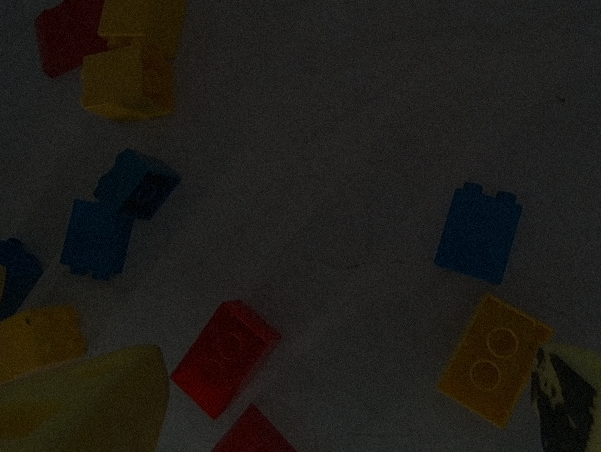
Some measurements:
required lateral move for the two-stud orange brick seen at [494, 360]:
Right
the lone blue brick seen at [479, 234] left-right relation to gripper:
Right
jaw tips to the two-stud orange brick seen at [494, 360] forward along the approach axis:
8 cm
